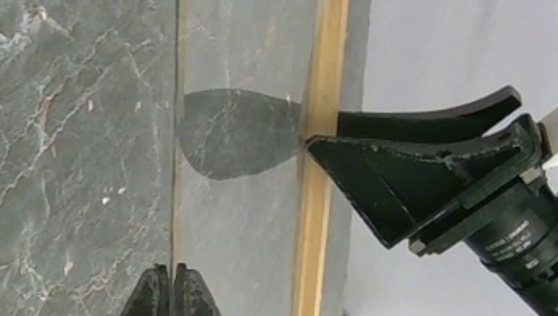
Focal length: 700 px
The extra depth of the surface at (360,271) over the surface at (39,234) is 589 mm.
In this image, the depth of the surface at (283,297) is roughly 458 mm.
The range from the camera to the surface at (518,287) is 443 mm.
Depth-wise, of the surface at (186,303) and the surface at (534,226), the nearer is the surface at (186,303).
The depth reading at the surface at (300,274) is 477 mm.
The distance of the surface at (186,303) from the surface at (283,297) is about 348 mm.
